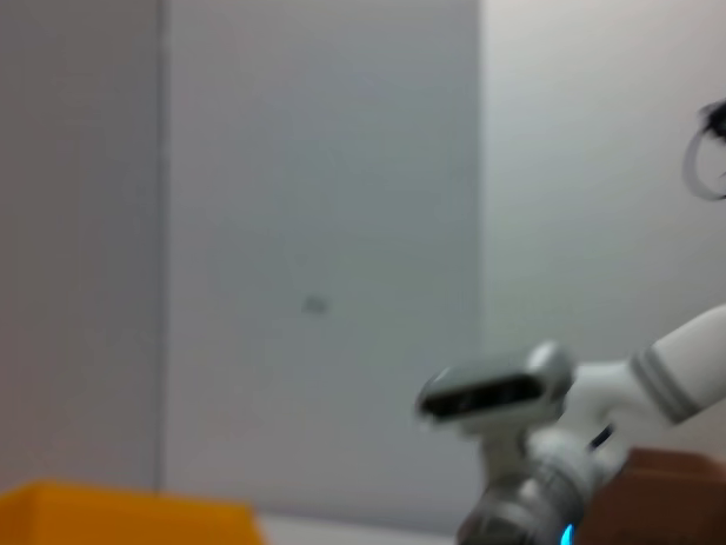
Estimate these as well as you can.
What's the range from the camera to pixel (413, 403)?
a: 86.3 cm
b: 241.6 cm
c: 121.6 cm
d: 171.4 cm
a
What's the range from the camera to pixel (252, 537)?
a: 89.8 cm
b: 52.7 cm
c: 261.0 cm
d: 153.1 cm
b
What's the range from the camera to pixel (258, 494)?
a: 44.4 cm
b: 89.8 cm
b
